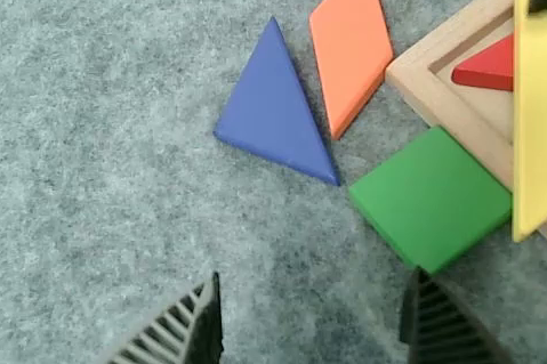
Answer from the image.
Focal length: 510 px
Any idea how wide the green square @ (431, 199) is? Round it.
Just about 4 cm.

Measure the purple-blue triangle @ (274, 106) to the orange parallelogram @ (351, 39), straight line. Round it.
Just about 4 cm.

